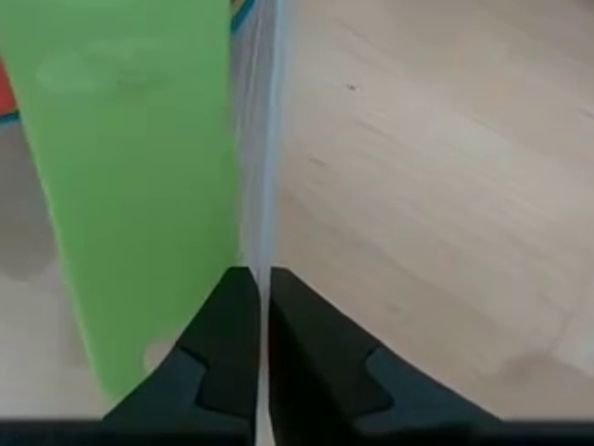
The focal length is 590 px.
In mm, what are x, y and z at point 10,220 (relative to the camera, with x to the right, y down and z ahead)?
(-85, -1, 168)

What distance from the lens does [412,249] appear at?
0.175 metres

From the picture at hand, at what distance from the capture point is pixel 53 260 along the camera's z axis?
16.8 centimetres

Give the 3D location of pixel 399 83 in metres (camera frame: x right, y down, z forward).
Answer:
(0.028, -0.040, 0.174)

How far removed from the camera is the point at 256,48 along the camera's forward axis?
171mm

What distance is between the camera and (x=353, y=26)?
0.174 m

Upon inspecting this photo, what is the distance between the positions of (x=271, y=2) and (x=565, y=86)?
8.5 cm

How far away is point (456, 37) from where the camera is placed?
0.575 feet

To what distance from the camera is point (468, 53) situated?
0.176 m

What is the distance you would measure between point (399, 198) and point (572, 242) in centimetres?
4.8

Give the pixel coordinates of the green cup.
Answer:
(114, 37)

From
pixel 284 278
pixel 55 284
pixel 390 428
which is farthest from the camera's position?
pixel 55 284

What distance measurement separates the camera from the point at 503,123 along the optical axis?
17.6 cm

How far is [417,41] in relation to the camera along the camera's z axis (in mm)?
175

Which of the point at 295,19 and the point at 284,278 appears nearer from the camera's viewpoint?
the point at 284,278

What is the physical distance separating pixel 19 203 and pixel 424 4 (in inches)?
5.17

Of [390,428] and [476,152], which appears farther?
[476,152]

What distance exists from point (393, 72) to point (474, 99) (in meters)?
0.024
